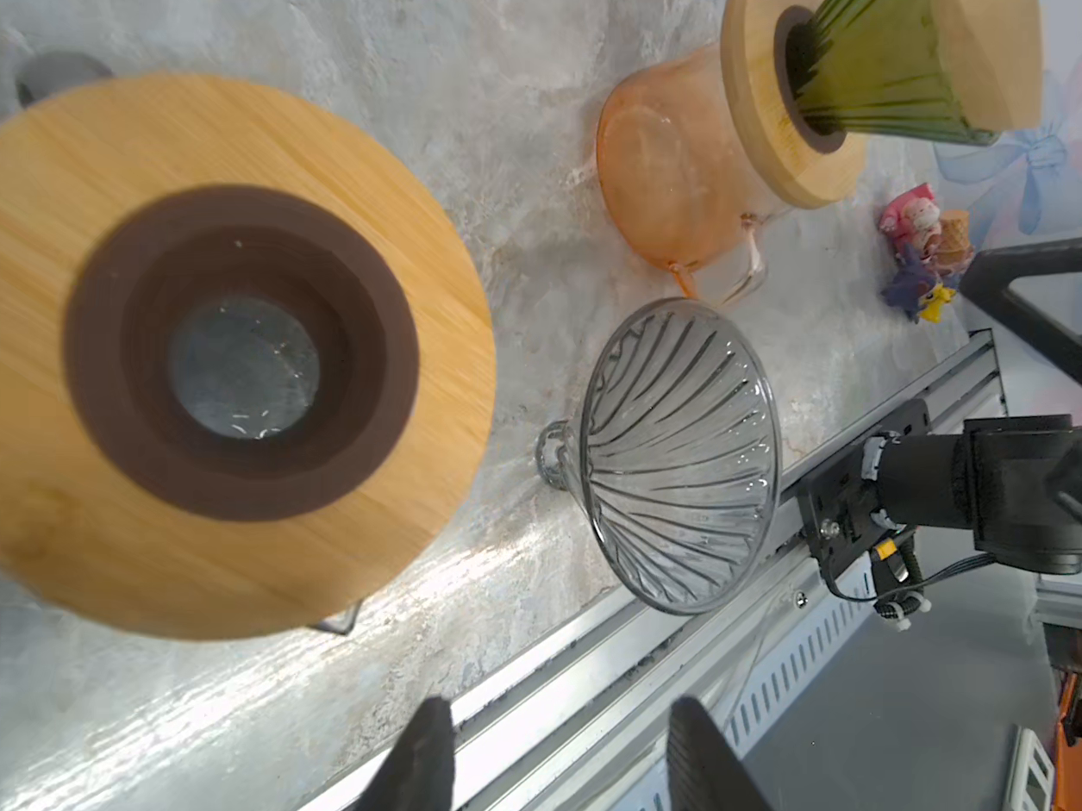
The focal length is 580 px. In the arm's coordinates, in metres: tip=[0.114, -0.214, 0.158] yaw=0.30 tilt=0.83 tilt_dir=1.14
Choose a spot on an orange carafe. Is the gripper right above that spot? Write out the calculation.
Orange carafe: pixel (656, 169)
Going straight down, the gripper lands at: (319, 585)
Error right in the image ≈ 0.131 m
Error up in the image ≈ 0.171 m
Image right, in the arm's axes = (cos(yaw), sin(yaw)) = (cos(0.30), sin(0.30)) = (0.955, 0.296)
Image up, in the arm's axes = (-sin(yaw), cos(yaw)) = (-0.296, 0.955)
Move = error right · image right + error up · image up = 0.131 · (0.955, 0.296) + 0.171 · (-0.296, 0.955) = (0.074, 0.202) m
New position = tip + move = (0.114, -0.214) + (0.074, 0.202) = (0.188, -0.012) m
Length of the move = √(0.074² + 0.202²) = 0.215 m
Lined up (within 0.02 m)? 0.215 ≥ 0.02, so no
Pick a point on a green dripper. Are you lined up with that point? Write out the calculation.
Green dripper: pixel (880, 44)
Going straight down, the gripper lands at: (319, 585)
Error right in the image ≈ 0.145 m
Error up in the image ≈ 0.178 m
Image right, in the arm's axes = (cos(yaw), sin(yaw)) = (cos(0.30), sin(0.30)) = (0.955, 0.296)
Image up, in the arm's axes = (-sin(yaw), cos(yaw)) = (-0.296, 0.955)
Move = error right · image right + error up · image up = 0.145 · (0.955, 0.296) + 0.178 · (-0.296, 0.955) = (0.086, 0.213) m
New position = tip + move = (0.114, -0.214) + (0.086, 0.213) = (0.200, -0.001) m
Length of the move = √(0.086² + 0.213²) = 0.230 m
Lined up (within 0.02 m)? 0.230 ≥ 0.02, so no
